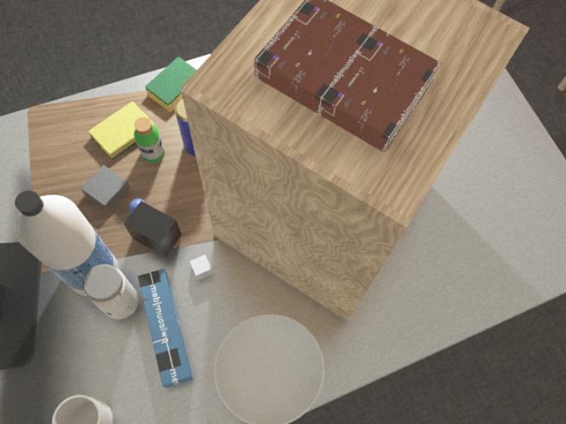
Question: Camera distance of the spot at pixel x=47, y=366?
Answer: 978 mm

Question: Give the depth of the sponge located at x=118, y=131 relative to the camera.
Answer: 1126 mm

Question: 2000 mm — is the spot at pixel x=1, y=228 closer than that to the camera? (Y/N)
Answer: Y

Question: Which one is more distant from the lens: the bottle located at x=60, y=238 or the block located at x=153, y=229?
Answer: The block

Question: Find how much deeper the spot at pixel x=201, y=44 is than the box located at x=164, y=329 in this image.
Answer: 1130 mm

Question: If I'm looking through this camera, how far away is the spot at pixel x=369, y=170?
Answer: 621 mm

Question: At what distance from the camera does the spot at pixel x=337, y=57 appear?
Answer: 638 mm

